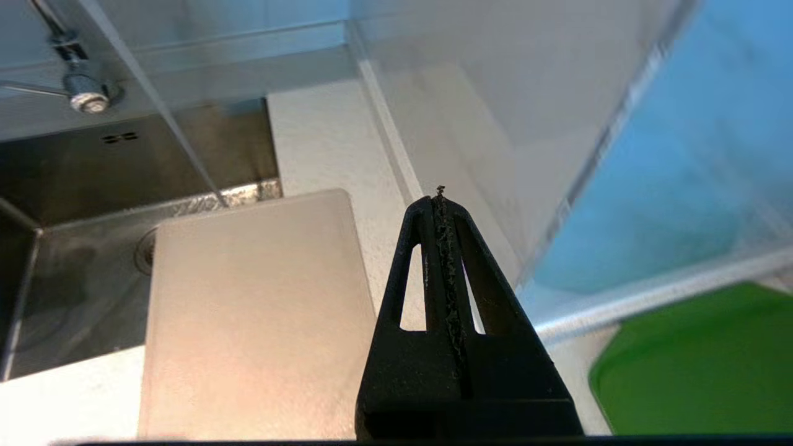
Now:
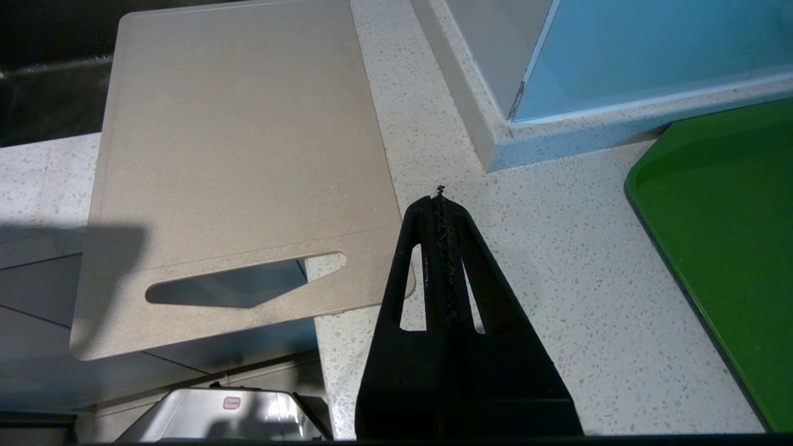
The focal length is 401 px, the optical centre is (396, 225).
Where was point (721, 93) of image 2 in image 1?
[665, 292]
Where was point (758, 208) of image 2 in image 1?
[703, 397]
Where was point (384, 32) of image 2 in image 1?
[381, 231]
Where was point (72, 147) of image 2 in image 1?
[121, 360]
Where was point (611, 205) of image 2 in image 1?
[577, 400]
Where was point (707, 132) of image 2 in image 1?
[656, 325]
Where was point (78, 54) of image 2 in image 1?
[111, 205]
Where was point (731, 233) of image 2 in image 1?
[680, 424]
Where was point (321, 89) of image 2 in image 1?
[330, 298]
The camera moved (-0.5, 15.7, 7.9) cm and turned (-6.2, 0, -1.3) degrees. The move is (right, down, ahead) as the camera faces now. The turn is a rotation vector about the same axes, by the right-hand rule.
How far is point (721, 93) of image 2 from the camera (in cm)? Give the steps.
Match in image 1: (665, 292)
Lens distortion: small
Without the rotation = (665, 292) rotated by (6.2, 0, 1.3) degrees = (660, 254)
Disparity in y = 254 - 93 = 161 px
Pixels from centre = 254 - 225 = 29 px
Depth = (focal length * move down - pixels from centre * move ahead) / disparity = (401 * 15.7 - 29 * 7.9) / 161 = (6295.7 - 229.1) / 161 = 6066.6 / 161 = 37.7 cm
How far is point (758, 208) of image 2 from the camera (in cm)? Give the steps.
Match in image 1: (703, 397)
Lens distortion: too large to triangulate
Estimated depth: about 35.3 cm
